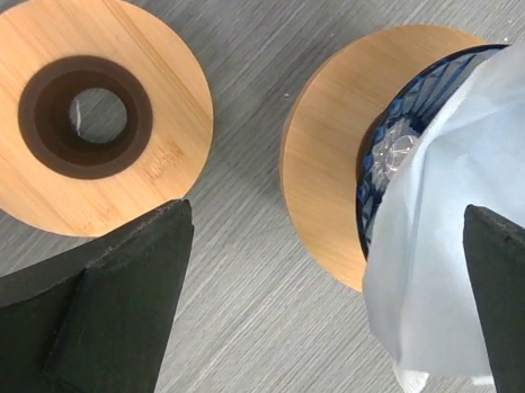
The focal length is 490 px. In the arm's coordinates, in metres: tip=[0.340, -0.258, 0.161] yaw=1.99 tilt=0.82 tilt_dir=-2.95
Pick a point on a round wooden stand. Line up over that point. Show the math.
Round wooden stand: at (349, 91)
Spot straight below the gripper: (299, 189)
Gap right in the picture ≈ 0.021 m
Gap up in the picture ≈ 0.039 m
Picture right, in the arm's axes = (cos(yaw), sin(yaw)) = (cos(1.99), sin(1.99)) = (-0.407, 0.913)
Picture up, in the arm's axes = (-sin(yaw), cos(yaw)) = (-0.913, -0.407)
Move = gap right × picture right + gap up × picture up = 0.021 × (-0.407, 0.913) + 0.039 × (-0.913, -0.407) = (-0.044, 0.003) m
Target = tip + move = (0.340, -0.258) + (-0.044, 0.003) = (0.296, -0.255) m
Distance to move = √((-0.044)² + 0.003²) = 0.044 m
Lined up before moving (within 0.02 m)? 0.044 ≥ 0.02, so no
